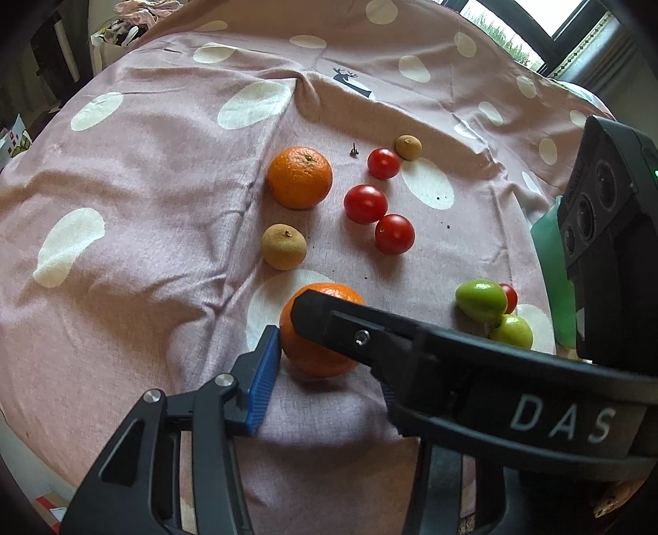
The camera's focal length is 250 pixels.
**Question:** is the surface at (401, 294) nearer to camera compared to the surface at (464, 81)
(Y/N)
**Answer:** Y

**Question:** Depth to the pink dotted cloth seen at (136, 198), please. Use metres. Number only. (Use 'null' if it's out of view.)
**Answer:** 0.130

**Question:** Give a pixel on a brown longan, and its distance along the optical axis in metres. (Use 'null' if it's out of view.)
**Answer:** (284, 247), 0.129 meters

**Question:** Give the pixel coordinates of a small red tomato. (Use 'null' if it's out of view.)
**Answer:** (510, 297)

